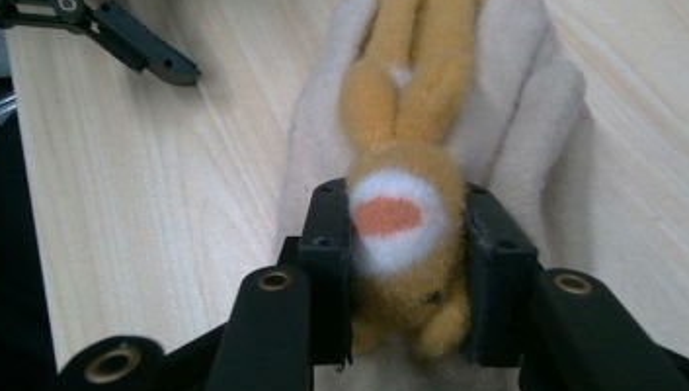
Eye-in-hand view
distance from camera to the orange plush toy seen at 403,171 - 8.7 centimetres.
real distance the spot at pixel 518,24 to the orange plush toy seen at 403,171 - 7.6 centimetres.
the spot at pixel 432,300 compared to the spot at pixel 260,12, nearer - The spot at pixel 432,300.
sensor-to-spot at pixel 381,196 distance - 8.5 centimetres.
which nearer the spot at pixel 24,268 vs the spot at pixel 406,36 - The spot at pixel 406,36.
